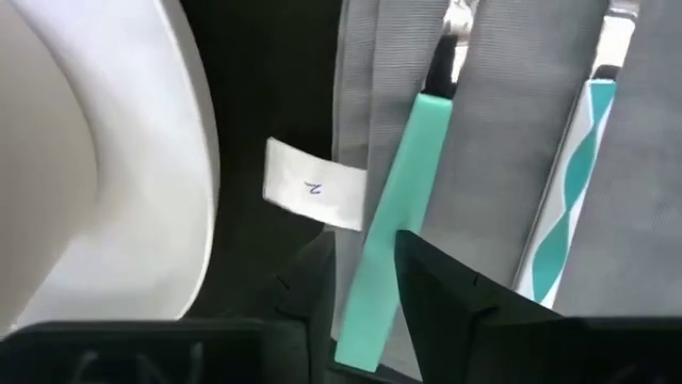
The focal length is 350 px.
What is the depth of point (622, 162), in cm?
10.1
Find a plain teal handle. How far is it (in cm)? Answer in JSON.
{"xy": [389, 223], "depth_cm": 11.5}
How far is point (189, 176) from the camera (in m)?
0.14
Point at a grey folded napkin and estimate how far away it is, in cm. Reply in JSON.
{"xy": [533, 127], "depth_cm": 10.4}
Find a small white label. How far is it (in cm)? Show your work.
Pixel: (315, 200)
Edge pixels: (265, 169), (362, 203)
Span in the image = sqrt((362 - 265)**2 + (203 - 169)**2) = 103 px
Actual span ~ 3.6 cm
Depth = focal length * actual span / span in the image = 350 * 3.6 / 103 = 12.2 cm
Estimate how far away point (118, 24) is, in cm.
11.4
